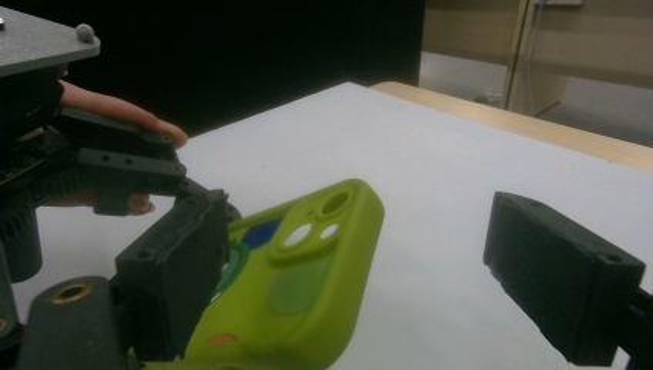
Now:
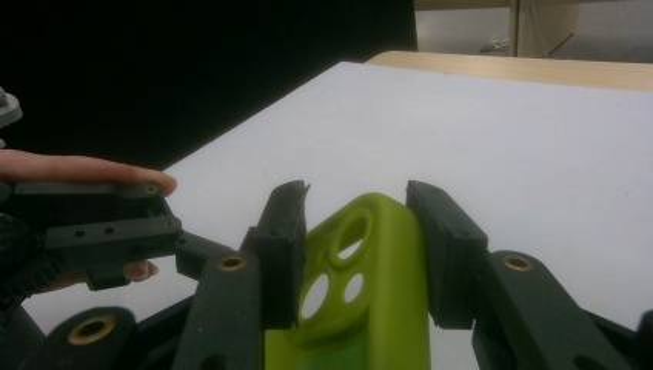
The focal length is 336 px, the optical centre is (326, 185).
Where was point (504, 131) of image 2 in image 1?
[481, 169]
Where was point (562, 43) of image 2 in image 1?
[549, 109]
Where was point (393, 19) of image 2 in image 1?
[400, 53]
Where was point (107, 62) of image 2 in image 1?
[123, 35]
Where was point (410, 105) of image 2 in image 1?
[404, 132]
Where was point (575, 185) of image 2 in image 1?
hidden
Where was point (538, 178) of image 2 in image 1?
hidden
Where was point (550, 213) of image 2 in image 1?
hidden
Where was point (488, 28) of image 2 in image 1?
[486, 81]
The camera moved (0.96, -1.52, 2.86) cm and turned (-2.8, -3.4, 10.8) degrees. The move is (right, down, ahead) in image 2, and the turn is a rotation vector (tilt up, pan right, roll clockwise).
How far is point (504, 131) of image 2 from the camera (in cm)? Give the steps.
Same point in image 1: (481, 169)
Lens distortion: small
With the camera's turn undone = (481, 169) rotated by (2.8, 3.4, -10.8) degrees = (499, 120)
Disparity in y = 120 - 131 = -11 px
Pixels from centre = 120 - 185 = -65 px
Depth = (focal length * move down - pixels from centre * move ahead) / disparity = (336 * (-1.52) - (-65) * 2.86) / (-11) = (-510.72 - (-185.9)) / (-11) = -324.82 / (-11) = 29.5 cm
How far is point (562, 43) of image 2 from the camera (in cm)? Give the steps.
Same point in image 1: (549, 109)
Lens distortion: small
With the camera's turn undone = (549, 109) rotated by (2.8, 3.4, -10.8) degrees = (561, 43)
Disparity in x = 561 - 562 = -1 px, too small to triangulate
Estimated depth ≈ 170.4 cm
